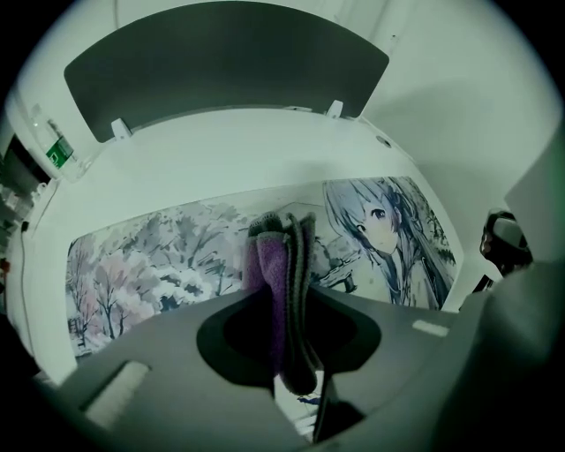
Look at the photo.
| camera-to-folded purple-grey cloth distance | 9.1 cm |
